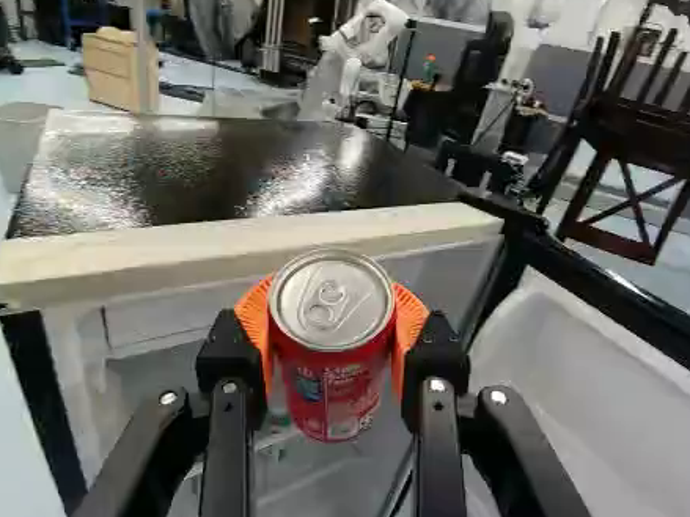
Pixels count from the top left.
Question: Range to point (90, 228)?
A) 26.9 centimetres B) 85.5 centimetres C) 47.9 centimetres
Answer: A)

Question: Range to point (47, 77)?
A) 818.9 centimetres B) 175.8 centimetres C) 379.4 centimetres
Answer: C)

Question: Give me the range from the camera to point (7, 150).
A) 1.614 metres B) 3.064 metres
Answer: A)

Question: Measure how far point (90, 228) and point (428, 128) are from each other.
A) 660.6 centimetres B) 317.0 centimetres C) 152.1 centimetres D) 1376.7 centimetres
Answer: B)

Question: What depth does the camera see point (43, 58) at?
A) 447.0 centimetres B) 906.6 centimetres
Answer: A)

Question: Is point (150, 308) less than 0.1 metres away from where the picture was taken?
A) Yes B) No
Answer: B)

